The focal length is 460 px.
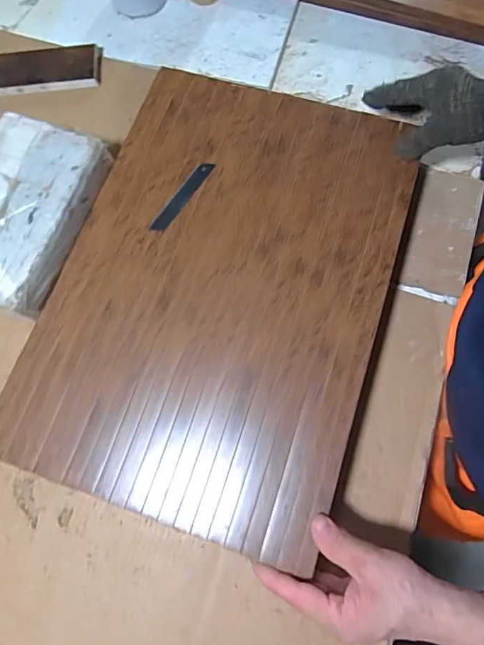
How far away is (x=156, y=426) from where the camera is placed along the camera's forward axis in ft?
1.497

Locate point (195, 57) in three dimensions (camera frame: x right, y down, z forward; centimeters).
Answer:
(-6.4, -37.0, 61.2)

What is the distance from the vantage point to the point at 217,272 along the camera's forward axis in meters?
0.471

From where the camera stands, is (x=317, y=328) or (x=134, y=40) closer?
(x=317, y=328)

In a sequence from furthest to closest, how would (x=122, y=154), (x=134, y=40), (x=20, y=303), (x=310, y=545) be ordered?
(x=134, y=40) → (x=122, y=154) → (x=20, y=303) → (x=310, y=545)

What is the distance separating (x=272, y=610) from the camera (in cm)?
45.9

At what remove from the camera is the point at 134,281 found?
483 mm

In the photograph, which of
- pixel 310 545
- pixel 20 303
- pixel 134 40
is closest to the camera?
pixel 310 545

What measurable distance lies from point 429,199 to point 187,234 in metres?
0.289

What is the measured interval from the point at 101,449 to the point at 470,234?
0.458 meters

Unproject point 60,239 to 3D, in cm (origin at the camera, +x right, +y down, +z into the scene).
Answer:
(-18.2, -8.6, 47.4)

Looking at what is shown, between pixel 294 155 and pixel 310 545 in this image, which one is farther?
pixel 294 155

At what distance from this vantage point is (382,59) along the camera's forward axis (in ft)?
1.933

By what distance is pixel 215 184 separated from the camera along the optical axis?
0.497 metres

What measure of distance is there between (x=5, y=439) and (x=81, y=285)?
0.158 meters

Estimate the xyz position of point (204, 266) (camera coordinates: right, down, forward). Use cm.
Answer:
(-3.7, -6.0, 47.5)

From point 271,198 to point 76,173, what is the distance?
0.669ft

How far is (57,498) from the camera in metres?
0.506

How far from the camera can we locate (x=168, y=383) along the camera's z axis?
18.08 inches

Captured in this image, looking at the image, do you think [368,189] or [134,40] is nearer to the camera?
[368,189]

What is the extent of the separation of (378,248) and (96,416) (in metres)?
0.321

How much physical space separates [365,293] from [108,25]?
548 mm

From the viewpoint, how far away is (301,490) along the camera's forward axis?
42.3cm
